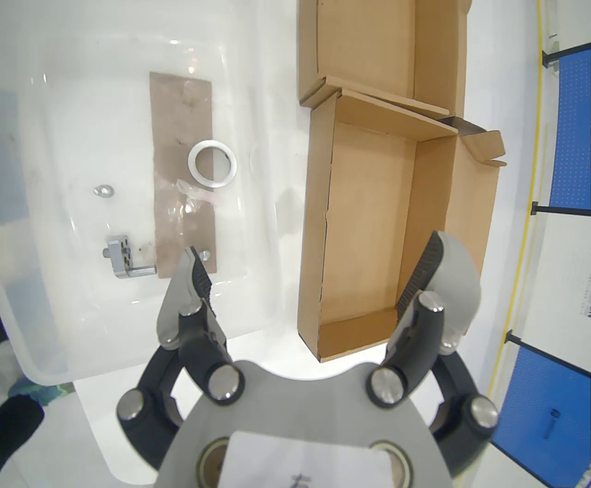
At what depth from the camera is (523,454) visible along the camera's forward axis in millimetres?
2086

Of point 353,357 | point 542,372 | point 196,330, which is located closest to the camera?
point 196,330

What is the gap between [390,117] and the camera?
27.8 cm

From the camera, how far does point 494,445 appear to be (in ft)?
7.79

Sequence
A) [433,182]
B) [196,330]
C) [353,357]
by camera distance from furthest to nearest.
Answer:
[353,357] → [433,182] → [196,330]

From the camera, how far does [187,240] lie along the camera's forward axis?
24.9 centimetres

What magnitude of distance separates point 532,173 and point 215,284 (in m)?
3.22

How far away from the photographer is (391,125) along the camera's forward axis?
30.9cm

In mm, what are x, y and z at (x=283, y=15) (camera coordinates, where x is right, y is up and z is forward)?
(-23, 262, 251)

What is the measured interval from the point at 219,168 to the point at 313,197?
11.7 cm

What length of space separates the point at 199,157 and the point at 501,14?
277.2cm

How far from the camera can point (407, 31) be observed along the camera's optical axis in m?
0.33

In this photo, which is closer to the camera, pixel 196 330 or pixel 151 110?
pixel 196 330

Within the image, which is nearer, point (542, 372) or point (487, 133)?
point (487, 133)

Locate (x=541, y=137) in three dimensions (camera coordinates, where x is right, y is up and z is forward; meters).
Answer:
(2.510, 1.010, 2.167)

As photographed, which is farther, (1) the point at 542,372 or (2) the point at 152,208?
(1) the point at 542,372

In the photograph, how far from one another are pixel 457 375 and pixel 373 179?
12.13 inches

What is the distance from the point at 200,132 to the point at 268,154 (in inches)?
3.21

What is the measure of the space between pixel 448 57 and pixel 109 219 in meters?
0.49

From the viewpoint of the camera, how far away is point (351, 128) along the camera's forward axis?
30.9 centimetres

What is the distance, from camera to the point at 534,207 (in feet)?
7.40

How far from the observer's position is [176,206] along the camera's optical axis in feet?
0.78

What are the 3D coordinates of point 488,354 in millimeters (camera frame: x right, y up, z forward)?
(2121, -1370, 2419)
